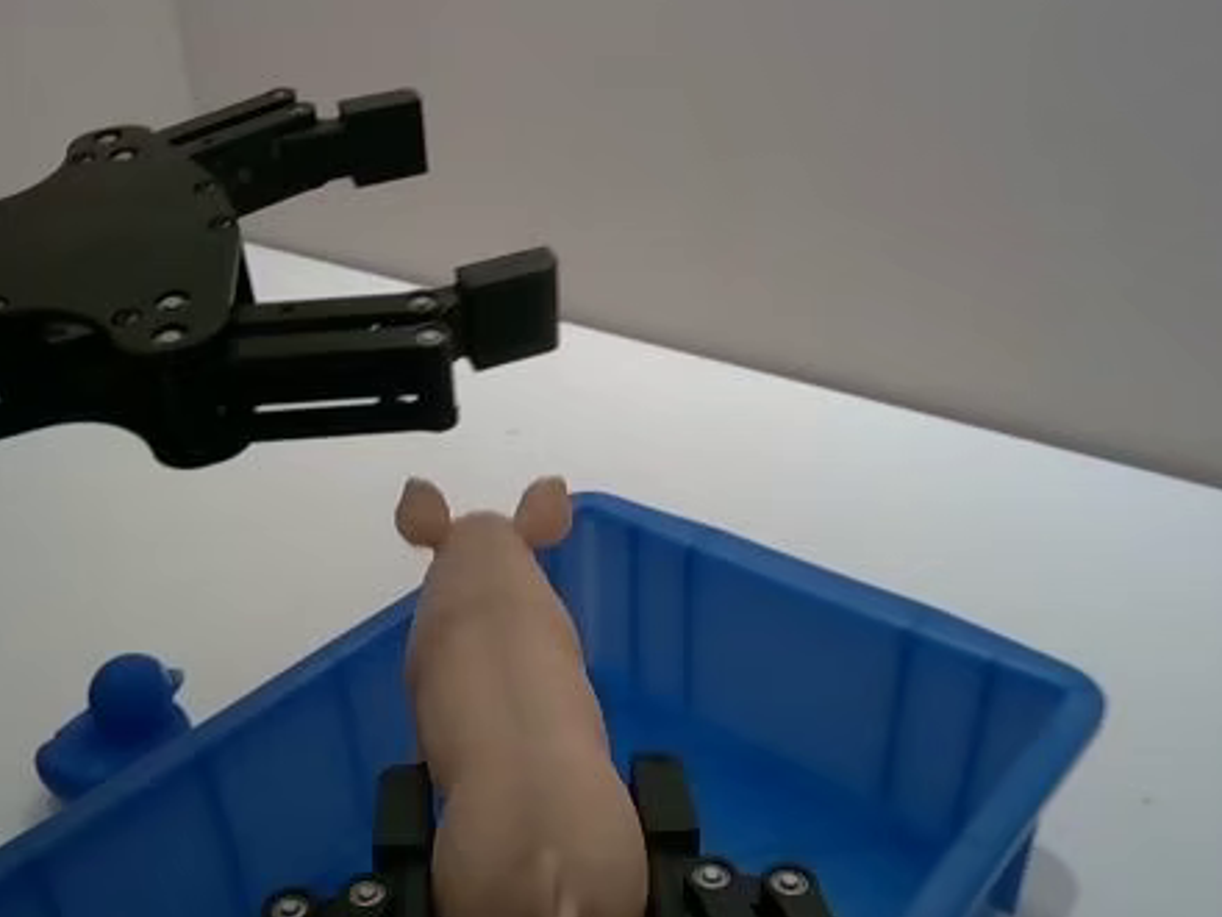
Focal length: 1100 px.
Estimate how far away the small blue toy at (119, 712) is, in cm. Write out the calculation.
True size ≈ 5.3 cm
Edge pixels: (37, 764), (181, 675)
Apparent size = √((181 - 37)² + (764 - 675)²) = 169 px
Depth = focal length · true size / apparent size = 1100 · 5.3 / 169 = 34.5 cm
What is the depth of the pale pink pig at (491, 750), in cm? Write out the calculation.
True size ≈ 2.7 cm
Edge pixels: (423, 758), (605, 737)
Apparent size = √((605 - 423)² + (758 - 737)²) = 183 px
Depth = focal length · true size / apparent size = 1100 · 2.7 / 183 = 16.2 cm
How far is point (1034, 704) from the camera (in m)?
0.29
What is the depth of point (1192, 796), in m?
0.34
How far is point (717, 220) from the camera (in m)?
0.61
